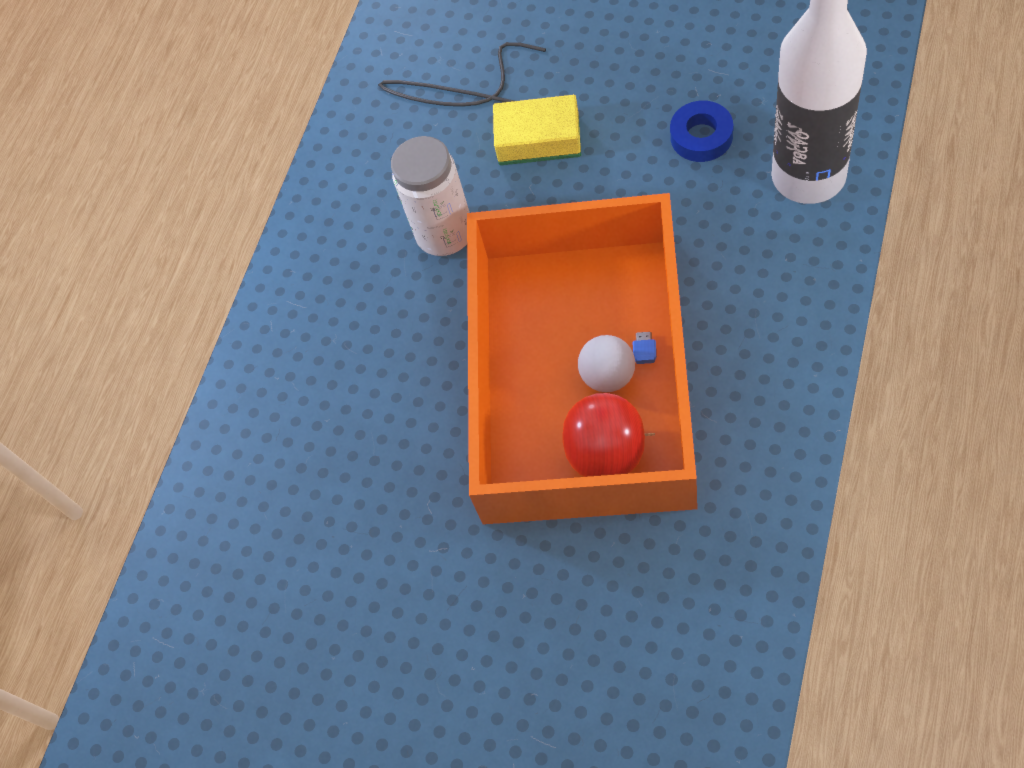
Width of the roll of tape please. 0.2 ft
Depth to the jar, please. 4.0 ft
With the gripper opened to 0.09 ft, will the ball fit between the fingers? no
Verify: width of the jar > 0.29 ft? no
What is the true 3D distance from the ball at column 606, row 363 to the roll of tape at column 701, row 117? 1.1 ft
